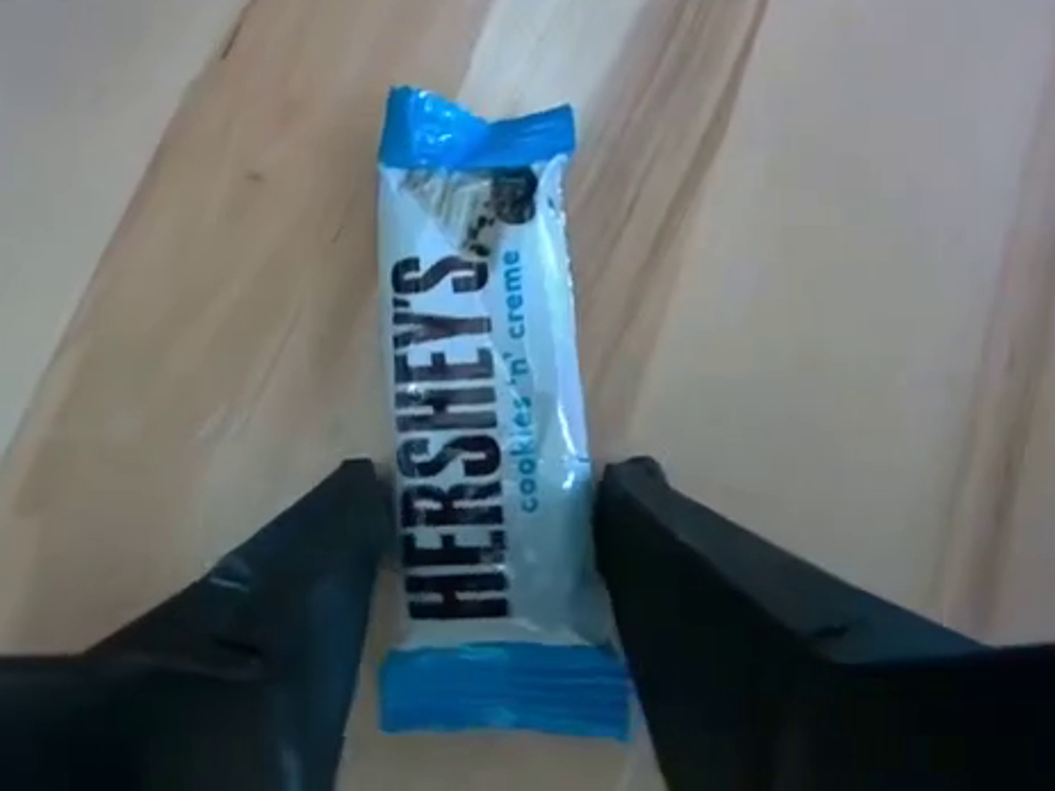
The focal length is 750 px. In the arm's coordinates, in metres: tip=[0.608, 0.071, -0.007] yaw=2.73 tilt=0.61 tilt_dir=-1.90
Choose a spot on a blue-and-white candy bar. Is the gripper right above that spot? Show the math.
Blue-and-white candy bar: pixel (486, 404)
Spot straight below the gripper: (501, 501)
Error right in the image: about -0.002 m
Error up in the image: about 0.010 m
Image right, in the arm's axes = (cos(yaw), sin(yaw)) = (cos(2.73), sin(2.73)) = (-0.916, 0.400)
Image up, in the arm's axes = (-sin(yaw), cos(yaw)) = (-0.400, -0.916)
Move = error right * image right + error up * image up = -0.002 * (-0.916, 0.400) + 0.010 * (-0.400, -0.916) = (-0.002, -0.010) m
New position = tip + move = (0.608, 0.071) + (-0.002, -0.010) = (0.606, 0.061) m
Distance to move = sqrt((-0.002)^2 + (-0.010)^2) = 0.010 m
Lined up (within 0.02 m)? 0.010 < 0.02, so yes
